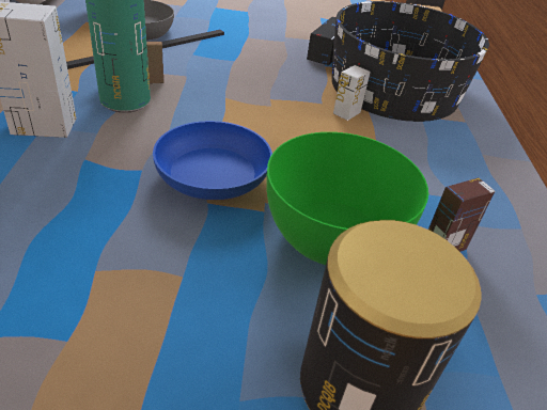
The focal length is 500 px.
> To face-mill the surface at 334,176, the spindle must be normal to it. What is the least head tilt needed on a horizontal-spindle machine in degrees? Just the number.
27
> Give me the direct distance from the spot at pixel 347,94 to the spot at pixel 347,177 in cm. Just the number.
15
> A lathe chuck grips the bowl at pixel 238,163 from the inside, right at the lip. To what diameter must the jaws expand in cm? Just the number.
10
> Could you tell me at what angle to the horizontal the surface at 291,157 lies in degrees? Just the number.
82
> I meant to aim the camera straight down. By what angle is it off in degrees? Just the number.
50
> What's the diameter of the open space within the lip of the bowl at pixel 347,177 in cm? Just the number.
12
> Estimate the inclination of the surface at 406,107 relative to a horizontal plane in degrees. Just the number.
83
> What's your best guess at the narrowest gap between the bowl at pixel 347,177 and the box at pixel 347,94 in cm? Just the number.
13
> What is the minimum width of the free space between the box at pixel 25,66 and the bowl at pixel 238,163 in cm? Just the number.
10
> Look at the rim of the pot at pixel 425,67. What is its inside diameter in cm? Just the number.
17
